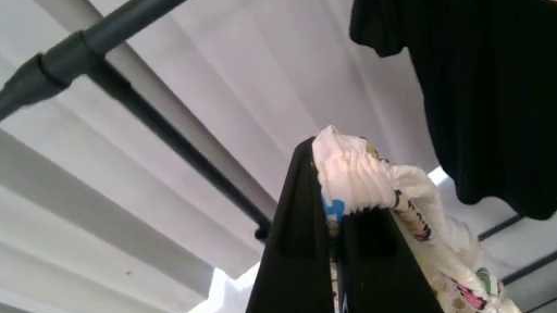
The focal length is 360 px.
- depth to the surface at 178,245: 110 cm.
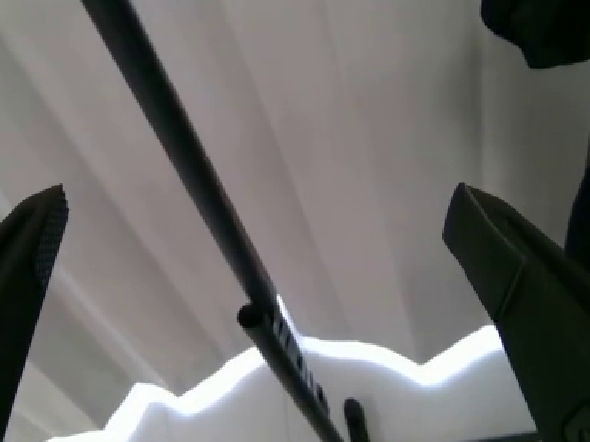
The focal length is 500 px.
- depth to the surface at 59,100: 63 cm.
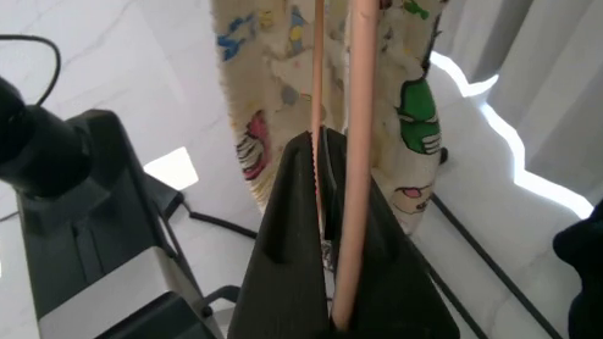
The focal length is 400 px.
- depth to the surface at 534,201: 109 cm.
